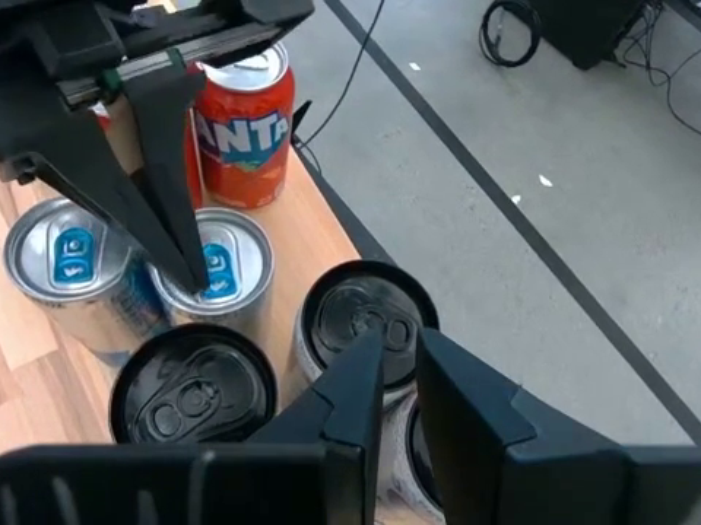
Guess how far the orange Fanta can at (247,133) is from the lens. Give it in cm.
29.0 centimetres
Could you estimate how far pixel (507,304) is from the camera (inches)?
60.5 inches
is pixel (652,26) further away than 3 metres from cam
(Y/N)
N
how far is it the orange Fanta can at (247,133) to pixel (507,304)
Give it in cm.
138.8 centimetres
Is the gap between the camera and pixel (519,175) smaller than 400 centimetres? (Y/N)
Y
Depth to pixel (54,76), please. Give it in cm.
14.4 centimetres
